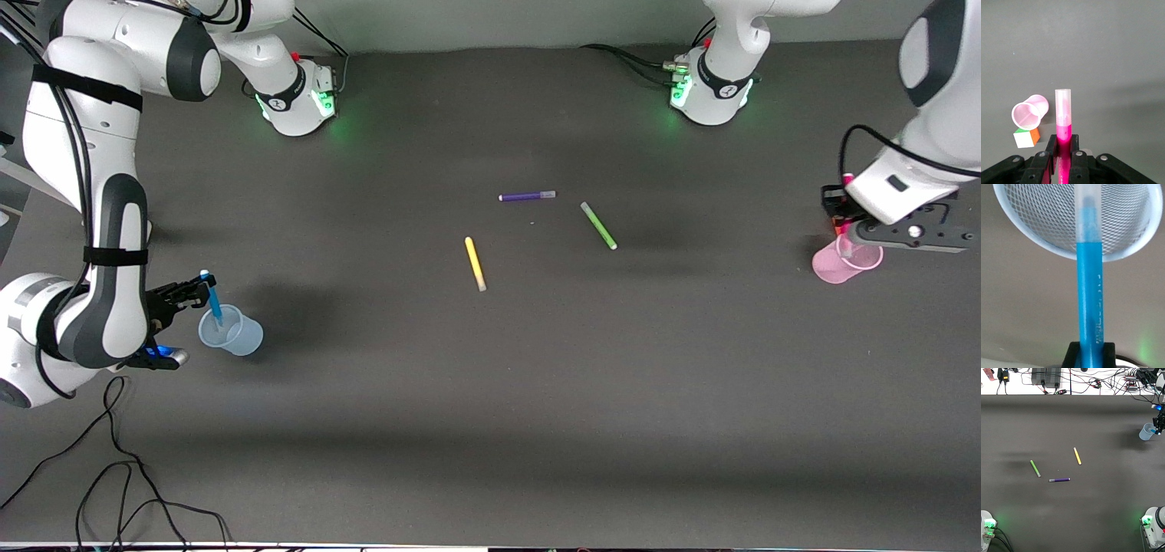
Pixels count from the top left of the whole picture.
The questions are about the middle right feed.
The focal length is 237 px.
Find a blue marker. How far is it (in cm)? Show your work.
Location: (1089, 281)
Endpoints: (1077, 285), (1102, 285)
Size in pixels = 1102 − 1077 = 25 px
Actual size ≈ 1.5 cm
Distance from the camera = focal length × actual size / size in pixels = 237 × 1.5 / 25 = 14.2 cm
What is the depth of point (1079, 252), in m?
0.133
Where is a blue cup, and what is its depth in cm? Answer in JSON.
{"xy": [1040, 196], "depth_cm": 15.3}
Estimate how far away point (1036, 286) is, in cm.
39.8
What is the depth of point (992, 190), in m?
0.250
